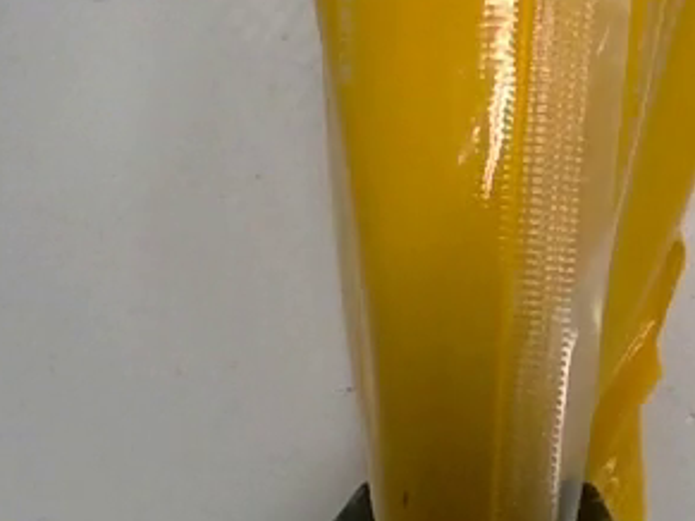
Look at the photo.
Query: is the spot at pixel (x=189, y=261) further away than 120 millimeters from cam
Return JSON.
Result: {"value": true}
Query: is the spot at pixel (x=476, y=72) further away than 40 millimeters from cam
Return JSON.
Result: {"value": true}
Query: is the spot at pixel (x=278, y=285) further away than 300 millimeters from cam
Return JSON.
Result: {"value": false}
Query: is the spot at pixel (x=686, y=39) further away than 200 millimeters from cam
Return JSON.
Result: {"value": false}
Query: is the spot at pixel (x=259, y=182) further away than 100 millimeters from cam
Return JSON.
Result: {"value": true}
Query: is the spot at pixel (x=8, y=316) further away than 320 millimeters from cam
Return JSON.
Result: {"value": false}
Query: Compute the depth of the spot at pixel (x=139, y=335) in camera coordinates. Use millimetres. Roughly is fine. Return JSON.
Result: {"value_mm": 170}
